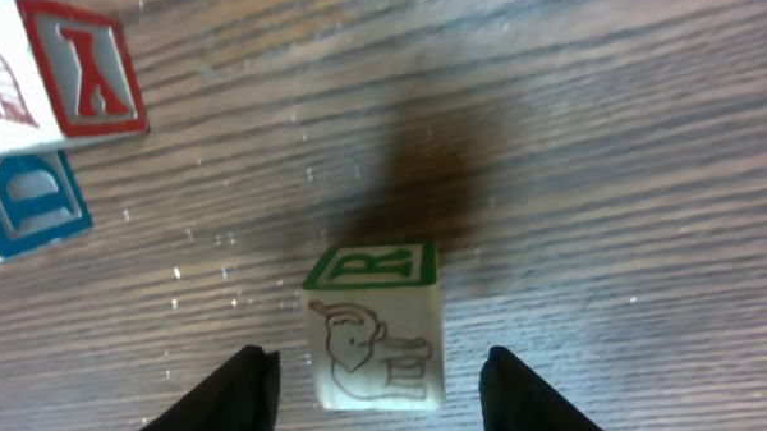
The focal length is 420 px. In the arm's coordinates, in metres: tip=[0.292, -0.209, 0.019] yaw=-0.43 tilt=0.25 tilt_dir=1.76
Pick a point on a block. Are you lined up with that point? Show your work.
Block: at (371, 288)
Going straight down, the gripper lands at: (361, 370)
Offset right in the image ≈ 0.003 m
Offset up in the image ≈ 0.023 m
Image right, in the arm's axes = (cos(yaw), sin(yaw)) = (cos(-0.43), sin(-0.43)) = (0.909, -0.417)
Image up, in the arm's axes = (-sin(yaw), cos(yaw)) = (0.417, 0.909)
Move = offset right * image right + offset up * image up = 0.003 * (0.909, -0.417) + 0.023 * (0.417, 0.909) = (0.012, 0.020) m
Goal = tip + move = (0.292, -0.209) + (0.012, 0.020) = (0.304, -0.189) m
Distance to move = sqrt(0.012^2 + 0.020^2) = 0.023 m
Lined up (within 0.02 m)? 0.023 >= 0.02, so no
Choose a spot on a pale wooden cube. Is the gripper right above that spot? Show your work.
Pale wooden cube: at (22, 210)
Going straight down, the gripper lands at: (361, 370)
Offset right in the image ≈ -0.090 m
Offset up in the image ≈ 0.033 m
Image right, in the arm's axes = (cos(yaw), sin(yaw)) = (cos(-0.43), sin(-0.43)) = (0.909, -0.417)
Image up, in the arm's axes = (-sin(yaw), cos(yaw)) = (0.417, 0.909)
Move = offset right * image right + offset up * image up = -0.090 * (0.909, -0.417) + 0.033 * (0.417, 0.909) = (-0.068, 0.068) m
Goal = tip + move = (0.292, -0.209) + (-0.068, 0.068) = (0.224, -0.141) m
Distance to move = sqrt((-0.068)^2 + 0.068^2) = 0.096 m
Lined up (within 0.02 m)? 0.096 >= 0.02, so no
